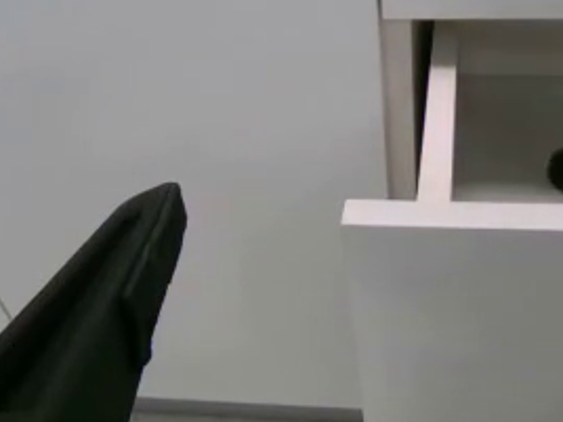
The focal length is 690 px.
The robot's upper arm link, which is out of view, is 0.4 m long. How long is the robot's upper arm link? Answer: 0.4 m
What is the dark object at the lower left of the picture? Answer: It looks like a black finger of the gripper.
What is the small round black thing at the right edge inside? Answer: The open drawer
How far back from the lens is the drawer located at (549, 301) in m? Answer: 0.307 m.
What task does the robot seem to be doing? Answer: Opening or closing a drawer
